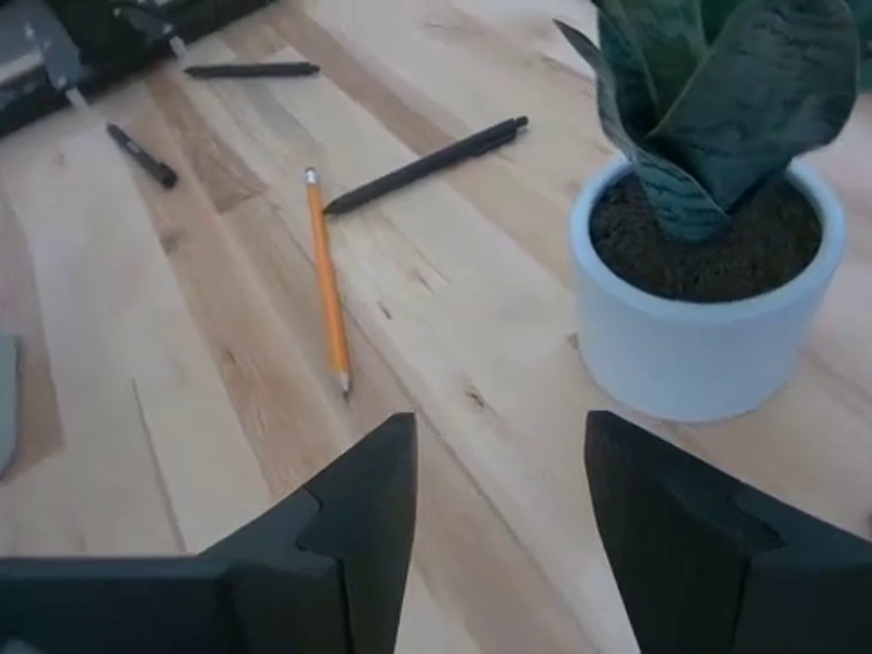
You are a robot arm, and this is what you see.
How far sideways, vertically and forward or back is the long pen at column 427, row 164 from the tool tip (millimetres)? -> 25 left, 21 up and 301 forward
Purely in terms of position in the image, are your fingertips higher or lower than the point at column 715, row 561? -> higher
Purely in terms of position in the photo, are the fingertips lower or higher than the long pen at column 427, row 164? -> lower
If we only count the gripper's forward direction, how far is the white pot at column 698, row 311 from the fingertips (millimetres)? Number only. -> 89
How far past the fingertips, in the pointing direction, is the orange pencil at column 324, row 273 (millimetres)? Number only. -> 240
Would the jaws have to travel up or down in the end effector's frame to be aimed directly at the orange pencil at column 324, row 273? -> down
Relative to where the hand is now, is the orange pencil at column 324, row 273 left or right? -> left
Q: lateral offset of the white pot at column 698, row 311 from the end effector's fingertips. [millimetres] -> 72 right
